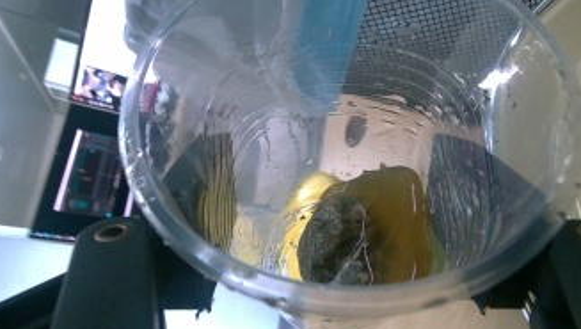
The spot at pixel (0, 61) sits 235 cm from the camera.
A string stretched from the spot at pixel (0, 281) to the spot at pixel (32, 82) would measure 117 cm.
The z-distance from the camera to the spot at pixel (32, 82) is 242 cm.
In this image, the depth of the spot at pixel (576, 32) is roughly 14 cm.
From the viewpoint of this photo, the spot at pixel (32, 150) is 244 cm away.
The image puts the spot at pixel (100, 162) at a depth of 225 cm.
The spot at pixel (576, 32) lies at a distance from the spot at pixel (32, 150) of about 286 cm.
